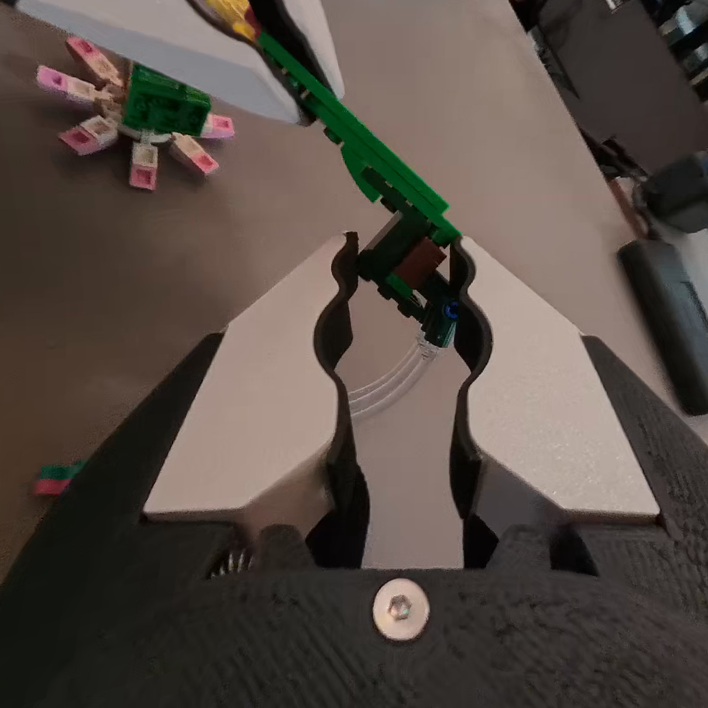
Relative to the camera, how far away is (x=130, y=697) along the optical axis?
2.07 inches

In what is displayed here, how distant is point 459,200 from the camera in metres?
0.261

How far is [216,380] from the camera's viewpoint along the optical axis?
89 millimetres

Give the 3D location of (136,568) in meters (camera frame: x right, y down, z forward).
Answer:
(-0.026, 0.025, 0.066)

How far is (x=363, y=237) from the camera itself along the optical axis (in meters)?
0.219

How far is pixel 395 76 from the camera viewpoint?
0.878 feet

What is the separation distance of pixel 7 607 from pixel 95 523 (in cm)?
1.1

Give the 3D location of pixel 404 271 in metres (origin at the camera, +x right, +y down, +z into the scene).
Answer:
(0.014, -0.024, 0.127)

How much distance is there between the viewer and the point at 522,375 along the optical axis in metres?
0.083

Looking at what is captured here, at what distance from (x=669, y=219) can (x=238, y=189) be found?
0.388 m

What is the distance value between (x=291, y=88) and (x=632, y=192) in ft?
1.254

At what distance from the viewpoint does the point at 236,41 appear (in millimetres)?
99

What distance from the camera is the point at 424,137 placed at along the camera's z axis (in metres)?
0.264

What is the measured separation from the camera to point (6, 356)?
14.4 centimetres

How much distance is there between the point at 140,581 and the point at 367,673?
0.098ft

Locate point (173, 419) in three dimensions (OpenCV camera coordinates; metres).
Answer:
(-0.029, 0.009, 0.083)
